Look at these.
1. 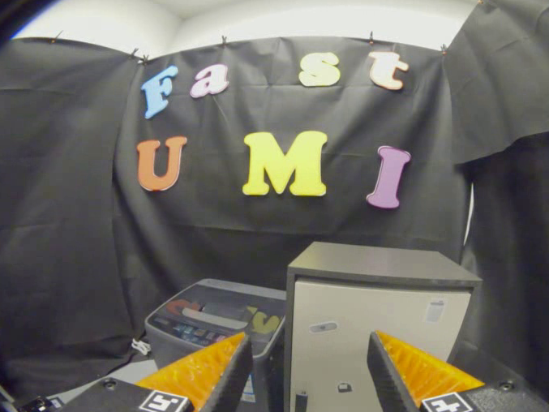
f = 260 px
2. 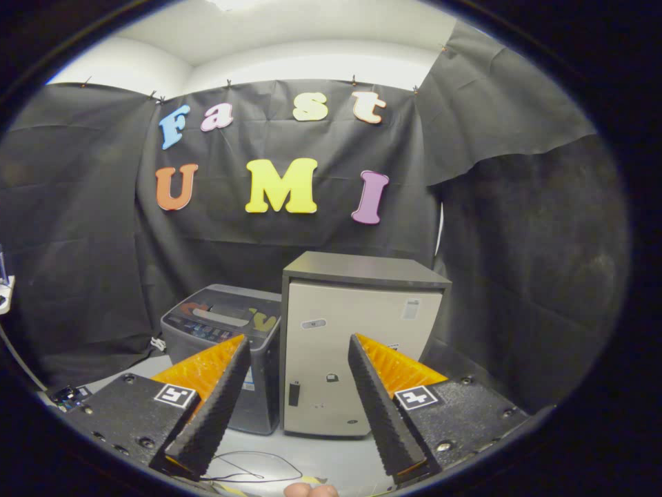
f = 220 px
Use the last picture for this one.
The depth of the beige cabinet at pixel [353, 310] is 469 mm.
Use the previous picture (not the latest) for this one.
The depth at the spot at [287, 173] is 1075 mm.
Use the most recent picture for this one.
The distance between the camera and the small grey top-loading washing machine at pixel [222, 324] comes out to 587 mm.
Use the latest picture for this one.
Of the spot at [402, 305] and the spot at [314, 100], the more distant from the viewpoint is the spot at [314, 100].
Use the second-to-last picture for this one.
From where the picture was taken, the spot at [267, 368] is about 513 mm away.
